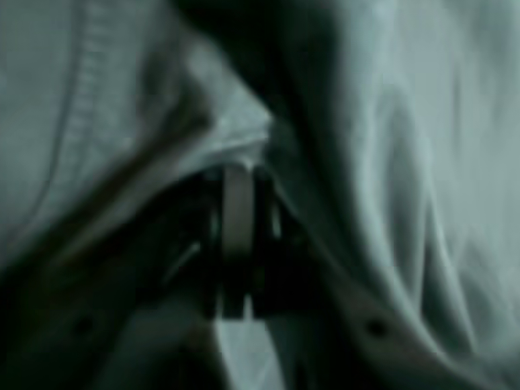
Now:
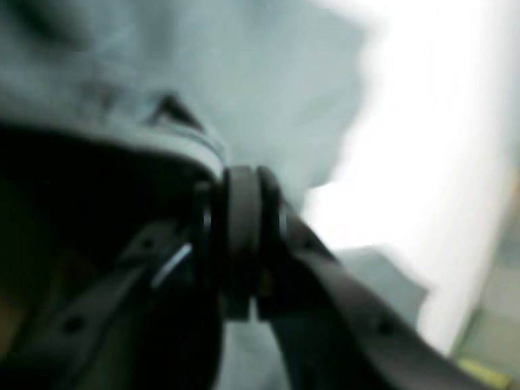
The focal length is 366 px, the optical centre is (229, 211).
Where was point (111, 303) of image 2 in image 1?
on the gripper
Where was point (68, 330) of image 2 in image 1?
on the gripper
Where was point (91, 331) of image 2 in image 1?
on the gripper
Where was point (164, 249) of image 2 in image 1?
on the gripper
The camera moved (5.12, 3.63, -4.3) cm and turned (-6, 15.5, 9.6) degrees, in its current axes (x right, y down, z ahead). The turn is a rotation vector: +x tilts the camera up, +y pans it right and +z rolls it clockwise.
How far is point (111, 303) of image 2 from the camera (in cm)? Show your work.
Match in image 1: it moves with the camera, so can't triangulate
Estimated depth ≈ 6.7 cm
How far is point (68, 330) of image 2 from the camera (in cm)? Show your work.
Match in image 1: it moves with the camera, so can't triangulate
Estimated depth ≈ 6.1 cm
